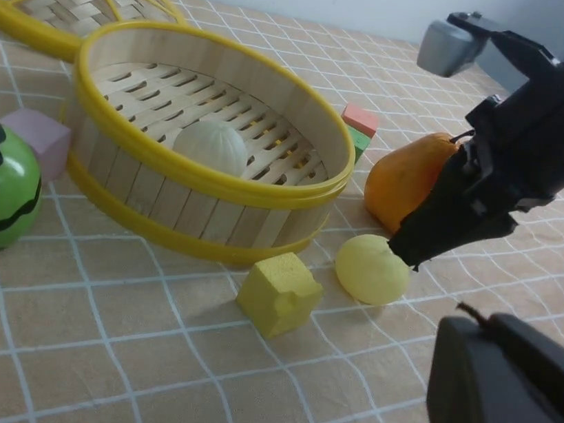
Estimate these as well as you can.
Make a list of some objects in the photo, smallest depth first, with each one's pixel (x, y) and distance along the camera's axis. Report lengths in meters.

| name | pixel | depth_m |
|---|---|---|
| yellow cube | [279, 293] | 0.365 |
| pale yellow ball | [366, 267] | 0.440 |
| orange pumpkin | [404, 177] | 0.512 |
| round bamboo steamer basket | [137, 84] | 0.512 |
| green block | [361, 141] | 0.605 |
| red block | [365, 121] | 0.634 |

